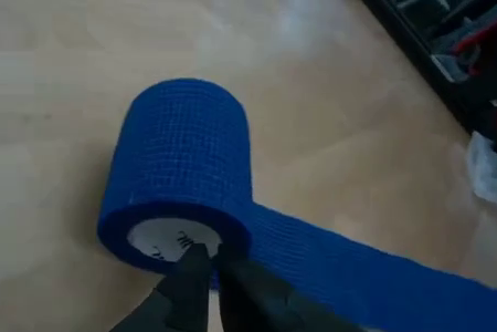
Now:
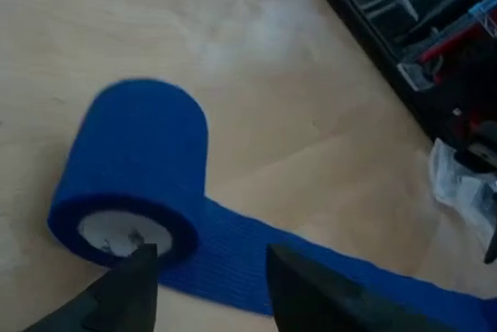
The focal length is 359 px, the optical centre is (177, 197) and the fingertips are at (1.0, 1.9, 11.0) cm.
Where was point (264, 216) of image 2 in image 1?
[302, 214]
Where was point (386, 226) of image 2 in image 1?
[422, 222]
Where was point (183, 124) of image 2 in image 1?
[227, 125]
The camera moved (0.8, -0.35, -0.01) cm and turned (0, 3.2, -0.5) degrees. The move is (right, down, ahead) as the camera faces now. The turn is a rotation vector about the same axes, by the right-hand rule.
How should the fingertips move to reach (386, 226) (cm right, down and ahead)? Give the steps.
In image 1: (422, 222)
Lens distortion: small
With the camera's turn undone = (422, 222) rotated by (0, -3.2, 0.5) degrees = (393, 223)
Shift in x = 393 − 386 = 7 px, too small to triangulate
Estimated depth ≈ 31.3 cm
Right of the camera = (x − centre x) × depth / focal length = (386 − 177) × 31.3 / 359 = 18.2 cm
Down from the camera = (y − centre y) × depth / focal length = (226 − 197) × 31.3 / 359 = 2.5 cm
From the fingertips = (right, down, depth) − fingertips = (18.2, 2.5, 31.3) − (1.0, 1.9, 11.0) = (17.2, 0.6, 20.3) cm
Would closing now pinch that exact spot? no
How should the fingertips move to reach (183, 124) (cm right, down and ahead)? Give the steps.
In image 1: (227, 125)
Lens distortion: small
With the camera's turn undone = (227, 125) rotated by (0, -3.2, 0.5) degrees = (207, 126)
Shift in x = 207 − 183 = 24 px
Pixels from centre = 207 − 177 = 30 px
Depth = (focal length × move right − pixels from centre × move ahead) / shift = (359 × 0.8 − 30 × (-0.01)) / 24 = (287.2 − (-0.3)) / 24 = 287.5 / 24 = 12.0 cm
Right of the camera = (x − centre x) × depth / focal length = (183 − 177) × 12.0 / 359 = 0.2 cm
Down from the camera = (y − centre y) × depth / focal length = (124 − 197) × 12.0 / 359 = -2.4 cm
From the fingertips = (right, down, depth) − fingertips = (0.2, -2.4, 12.0) − (1.0, 1.9, 11.0) = (-0.8, -4.3, 1.0) cm
Would closing now pinch that exact spot? no
